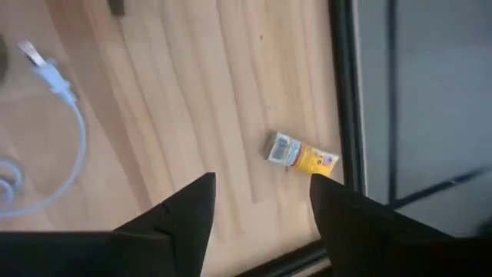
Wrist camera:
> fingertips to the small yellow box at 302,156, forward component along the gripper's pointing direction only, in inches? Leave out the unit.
6.9
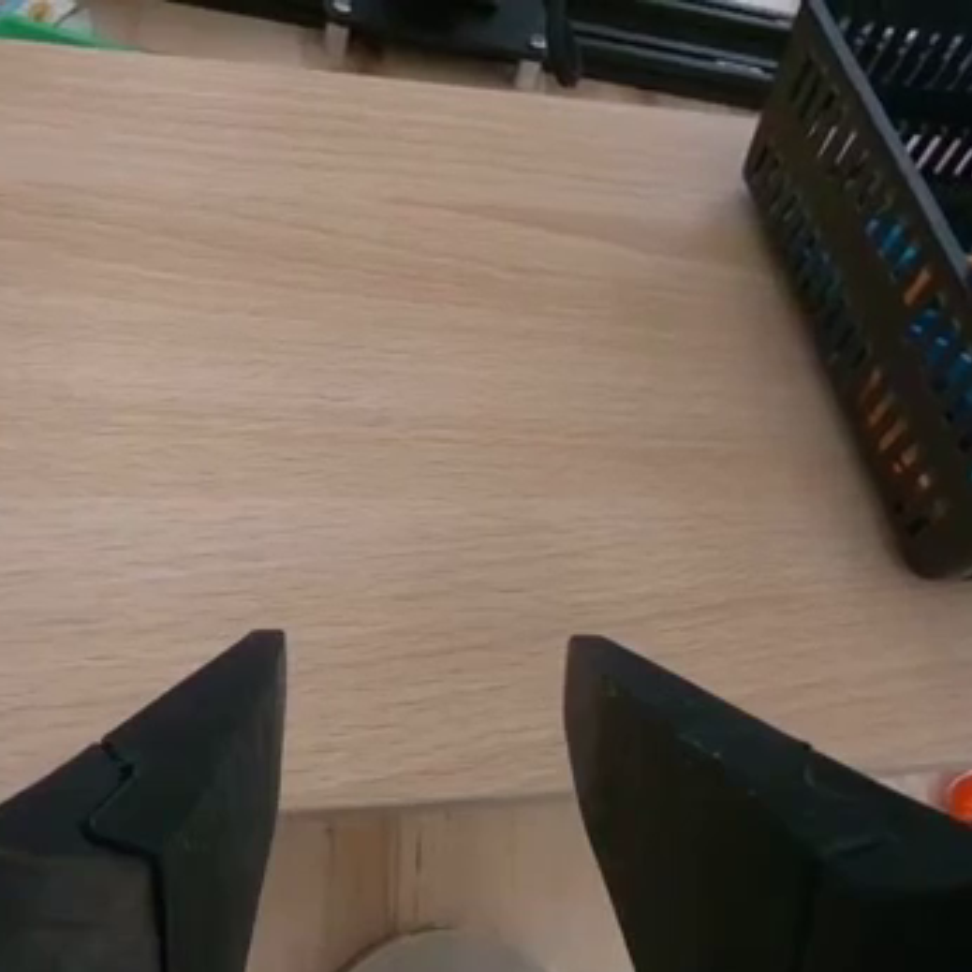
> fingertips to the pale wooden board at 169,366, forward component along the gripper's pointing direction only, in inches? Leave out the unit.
3.9
